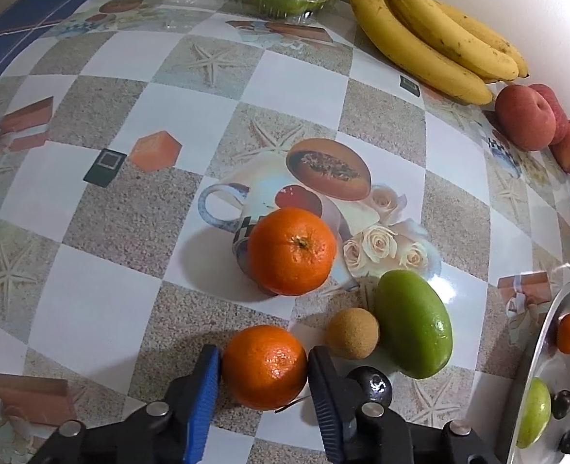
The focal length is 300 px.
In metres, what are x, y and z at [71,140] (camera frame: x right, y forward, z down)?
(-0.134, 0.150, -0.065)

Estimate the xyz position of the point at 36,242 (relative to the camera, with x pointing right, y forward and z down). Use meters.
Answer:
(-0.140, 0.126, 0.000)

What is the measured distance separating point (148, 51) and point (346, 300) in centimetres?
22.4

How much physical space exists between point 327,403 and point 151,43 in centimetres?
25.8

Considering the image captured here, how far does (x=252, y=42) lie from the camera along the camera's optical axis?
203mm

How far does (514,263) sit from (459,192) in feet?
0.243

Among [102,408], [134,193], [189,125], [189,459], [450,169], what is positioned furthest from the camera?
[450,169]

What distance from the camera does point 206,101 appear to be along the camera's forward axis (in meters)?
0.175

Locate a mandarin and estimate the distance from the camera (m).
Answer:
(264,367), 0.102 m

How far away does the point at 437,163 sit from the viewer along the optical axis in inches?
7.58

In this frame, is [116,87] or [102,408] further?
[116,87]

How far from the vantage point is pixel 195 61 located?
0.606 feet

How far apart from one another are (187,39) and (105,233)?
6.55 inches

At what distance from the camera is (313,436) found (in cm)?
12.1

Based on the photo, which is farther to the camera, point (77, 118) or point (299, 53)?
point (299, 53)

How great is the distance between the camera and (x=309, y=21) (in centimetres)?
23.8

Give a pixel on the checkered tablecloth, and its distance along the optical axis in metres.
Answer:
(101, 282), 0.128 metres

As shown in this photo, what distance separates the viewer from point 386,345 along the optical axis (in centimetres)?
13.0

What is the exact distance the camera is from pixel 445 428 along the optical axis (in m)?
0.063
